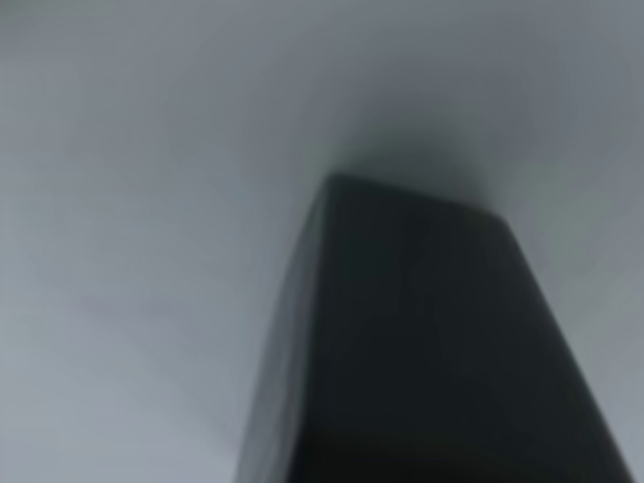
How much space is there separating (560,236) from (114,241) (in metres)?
0.081

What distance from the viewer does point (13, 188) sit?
19.1cm

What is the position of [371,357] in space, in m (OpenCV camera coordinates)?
(0.005, 0.013, 0.115)

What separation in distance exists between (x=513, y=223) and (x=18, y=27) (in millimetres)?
94

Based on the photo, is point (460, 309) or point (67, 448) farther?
point (67, 448)

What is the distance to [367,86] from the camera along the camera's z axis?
18.6cm

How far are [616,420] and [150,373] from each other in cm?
8.8

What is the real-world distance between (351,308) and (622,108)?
82 millimetres

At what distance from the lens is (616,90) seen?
0.608 ft

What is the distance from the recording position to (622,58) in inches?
7.24

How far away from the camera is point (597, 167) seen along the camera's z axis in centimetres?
18.9

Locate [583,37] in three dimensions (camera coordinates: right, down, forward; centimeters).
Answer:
(4.6, -3.6, 18.3)

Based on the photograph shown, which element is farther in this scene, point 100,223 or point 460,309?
point 100,223

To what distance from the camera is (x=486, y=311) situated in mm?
139

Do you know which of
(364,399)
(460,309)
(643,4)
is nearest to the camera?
(364,399)

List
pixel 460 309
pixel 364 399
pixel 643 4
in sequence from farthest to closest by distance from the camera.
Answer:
pixel 643 4
pixel 460 309
pixel 364 399

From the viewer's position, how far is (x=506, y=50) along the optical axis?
184 millimetres

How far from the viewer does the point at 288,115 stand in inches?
7.36

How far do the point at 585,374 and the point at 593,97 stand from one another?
0.052 meters

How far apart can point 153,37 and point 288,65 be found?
0.024 metres

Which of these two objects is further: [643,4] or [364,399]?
[643,4]

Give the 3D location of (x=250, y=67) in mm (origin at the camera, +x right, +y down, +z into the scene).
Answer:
(-13, -31, 185)

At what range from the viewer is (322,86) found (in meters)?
0.186
